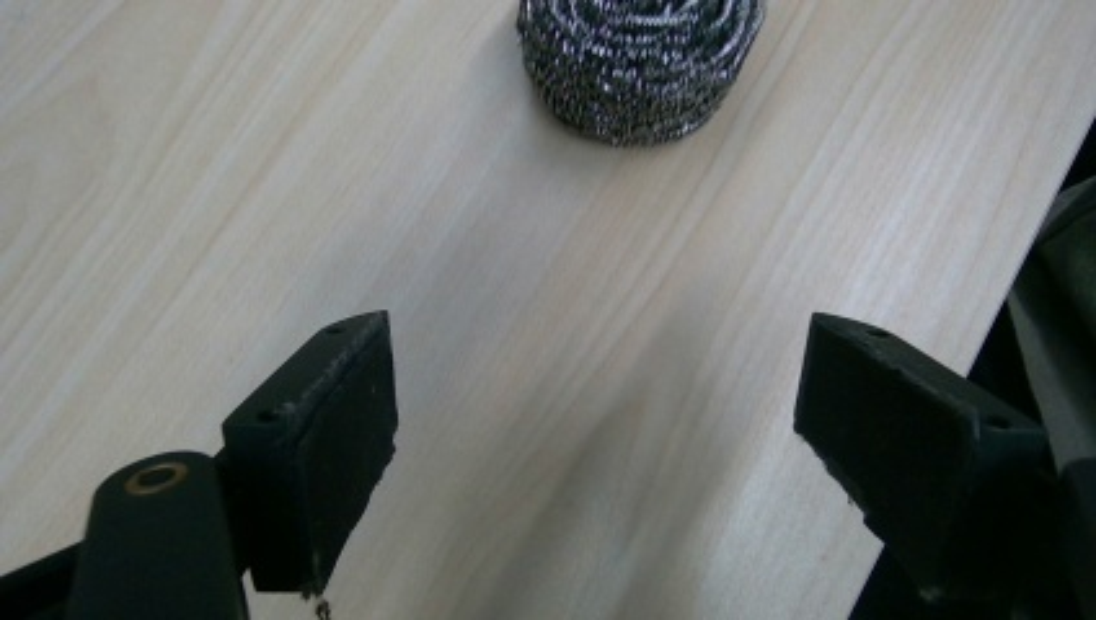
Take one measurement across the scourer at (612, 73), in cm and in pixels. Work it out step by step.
Physical span ≈ 5.0 cm
Opposite edges: (528, 73), (737, 73)
Apparent span = 737 - 528 = 209 px
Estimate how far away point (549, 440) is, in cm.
14.4
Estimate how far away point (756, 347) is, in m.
0.15
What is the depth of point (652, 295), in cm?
14.9
